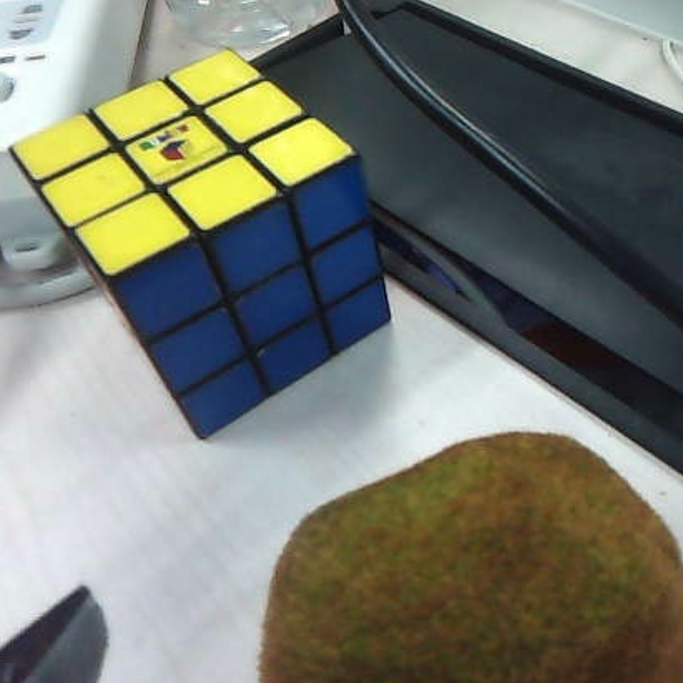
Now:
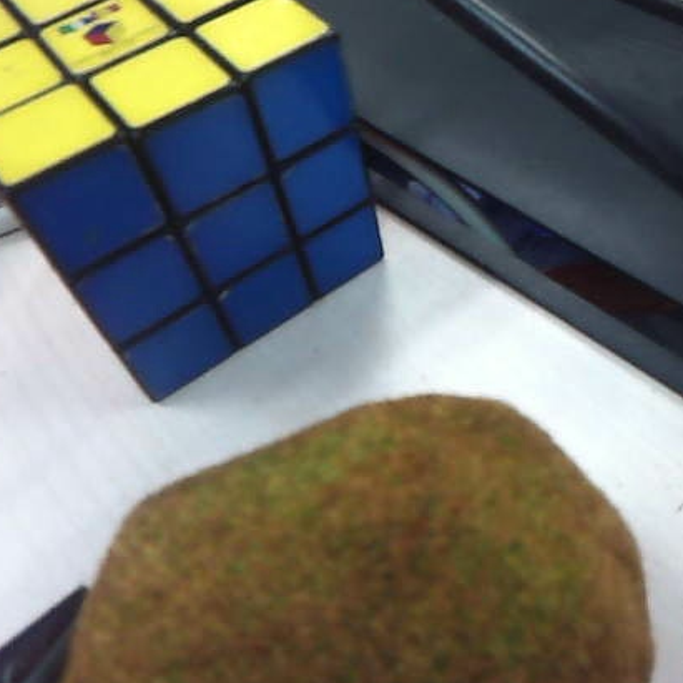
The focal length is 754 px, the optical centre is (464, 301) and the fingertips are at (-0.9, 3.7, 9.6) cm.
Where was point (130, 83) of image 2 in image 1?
[199, 193]
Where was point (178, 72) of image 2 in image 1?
[236, 184]
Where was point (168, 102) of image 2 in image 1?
[229, 209]
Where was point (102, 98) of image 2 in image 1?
[178, 205]
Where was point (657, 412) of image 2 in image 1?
[611, 453]
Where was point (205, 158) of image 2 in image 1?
[254, 250]
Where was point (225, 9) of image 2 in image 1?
[271, 131]
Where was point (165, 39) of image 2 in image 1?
[225, 156]
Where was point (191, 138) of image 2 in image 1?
[246, 236]
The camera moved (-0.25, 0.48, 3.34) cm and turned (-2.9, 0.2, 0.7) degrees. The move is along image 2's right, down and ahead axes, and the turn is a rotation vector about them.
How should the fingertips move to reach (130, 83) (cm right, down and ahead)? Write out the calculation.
In image 1: (199, 193)
Lens distortion: small
With the camera's turn undone = (199, 193) rotated by (2.9, -0.2, -0.7) degrees = (192, 157)
Disparity in y = 157 - 83 = 74 px
Pixels from centre = 157 - 301 = -144 px
Depth = (focal length * move down - pixels from centre * move ahead) / disparity = (754 * 0.48 - (-144) * 3.34) / 74 = (361.92 - (-480.96)) / 74 = 842.88 / 74 = 11.4 cm
Right of the camera = (x - centre x) * depth / focal length = (130 - 464) * 11.4 / 754 = -5.0 cm
Down from the camera = (y - centre y) * depth / focal length = (83 - 301) * 11.4 / 754 = -3.3 cm
From the fingertips = (right, down, depth) - fingertips = (-5.0, -3.3, 11.4) - (-0.9, 3.7, 9.6) = (-4.1, -7.0, 1.8) cm
Is that point where the fingertips would close? no
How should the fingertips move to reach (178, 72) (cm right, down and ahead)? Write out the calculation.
In image 1: (236, 184)
Lens distortion: small
With the camera's turn undone = (236, 184) rotated by (2.9, -0.2, -0.7) degrees = (229, 147)
Disparity in y = 147 - 72 = 75 px
Pixels from centre = 147 - 301 = -154 px
Depth = (focal length * move down - pixels from centre * move ahead) / disparity = (754 * 0.48 - (-154) * 3.34) / 75 = (361.92 - (-514.36)) / 75 = 876.28 / 75 = 11.7 cm
Right of the camera = (x - centre x) * depth / focal length = (178 - 464) * 11.7 / 754 = -4.4 cm
Down from the camera = (y - centre y) * depth / focal length = (72 - 301) * 11.7 / 754 = -3.6 cm
From the fingertips = (right, down, depth) - fingertips = (-4.4, -3.6, 11.7) - (-0.9, 3.7, 9.6) = (-3.5, -7.3, 2.1) cm
Is that point where the fingertips would close? no
